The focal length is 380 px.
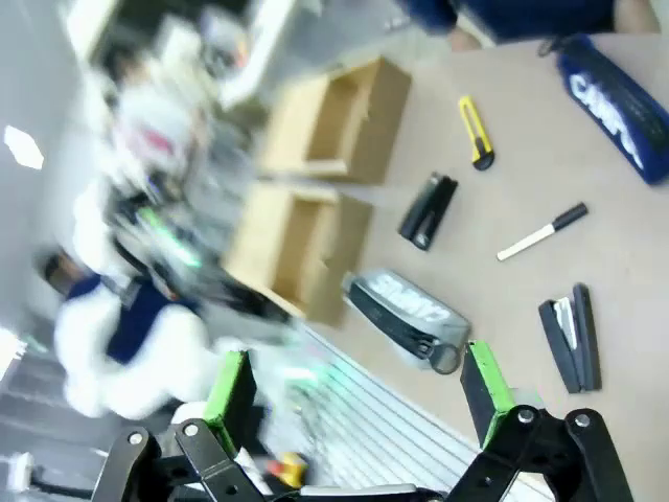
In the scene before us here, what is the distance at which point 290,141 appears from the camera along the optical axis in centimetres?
89.4

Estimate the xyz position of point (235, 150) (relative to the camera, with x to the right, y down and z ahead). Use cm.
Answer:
(-78.3, -86.4, 288.0)

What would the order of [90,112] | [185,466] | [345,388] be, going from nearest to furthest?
[185,466] < [345,388] < [90,112]

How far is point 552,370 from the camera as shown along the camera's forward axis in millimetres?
384

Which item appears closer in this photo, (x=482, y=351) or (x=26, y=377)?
(x=482, y=351)

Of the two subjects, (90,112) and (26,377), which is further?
(90,112)

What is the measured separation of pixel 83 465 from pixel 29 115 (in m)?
3.616

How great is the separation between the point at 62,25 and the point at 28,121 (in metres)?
1.097

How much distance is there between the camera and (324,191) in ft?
2.390

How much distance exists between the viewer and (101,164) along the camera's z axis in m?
4.726

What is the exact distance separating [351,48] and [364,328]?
265.6 centimetres

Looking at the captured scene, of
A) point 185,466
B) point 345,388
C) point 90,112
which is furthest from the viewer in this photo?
point 90,112

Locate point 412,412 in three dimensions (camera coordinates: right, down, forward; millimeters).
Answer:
(158, 311, 722)

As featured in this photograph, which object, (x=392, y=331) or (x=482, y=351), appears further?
(x=392, y=331)

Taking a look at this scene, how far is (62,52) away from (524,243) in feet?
15.929

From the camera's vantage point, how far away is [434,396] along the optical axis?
522 mm

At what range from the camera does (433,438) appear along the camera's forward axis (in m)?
0.661

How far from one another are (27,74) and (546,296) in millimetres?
4157

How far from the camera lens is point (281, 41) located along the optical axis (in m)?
1.639

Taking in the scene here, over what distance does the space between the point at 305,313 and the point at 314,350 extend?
369 millimetres

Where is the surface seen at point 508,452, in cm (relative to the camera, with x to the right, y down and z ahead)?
(4.5, 5.0, 8.3)

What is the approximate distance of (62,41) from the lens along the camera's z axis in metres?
2.941

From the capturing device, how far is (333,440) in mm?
890
